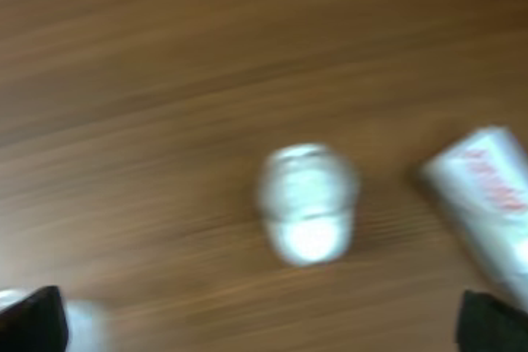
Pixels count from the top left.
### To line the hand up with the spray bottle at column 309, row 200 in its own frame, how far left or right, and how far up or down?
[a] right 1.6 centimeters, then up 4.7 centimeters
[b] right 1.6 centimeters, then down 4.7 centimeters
[b]

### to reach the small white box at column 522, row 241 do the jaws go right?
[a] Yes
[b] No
[a]

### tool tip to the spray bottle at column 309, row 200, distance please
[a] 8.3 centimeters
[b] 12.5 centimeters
[b]

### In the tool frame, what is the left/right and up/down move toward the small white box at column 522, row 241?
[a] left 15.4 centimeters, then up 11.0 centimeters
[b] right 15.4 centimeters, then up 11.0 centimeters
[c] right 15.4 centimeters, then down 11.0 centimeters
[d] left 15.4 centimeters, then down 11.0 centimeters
[c]

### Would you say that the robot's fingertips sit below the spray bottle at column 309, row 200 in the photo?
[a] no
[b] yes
[b]

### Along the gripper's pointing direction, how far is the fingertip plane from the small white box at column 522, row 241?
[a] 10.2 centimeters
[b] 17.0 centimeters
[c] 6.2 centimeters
[b]

